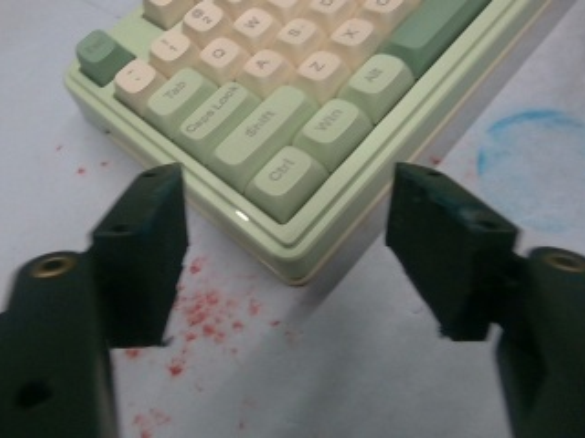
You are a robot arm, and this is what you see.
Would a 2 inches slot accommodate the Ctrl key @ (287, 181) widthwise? yep
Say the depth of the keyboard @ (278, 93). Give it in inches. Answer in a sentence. The depth is 5.4 inches.
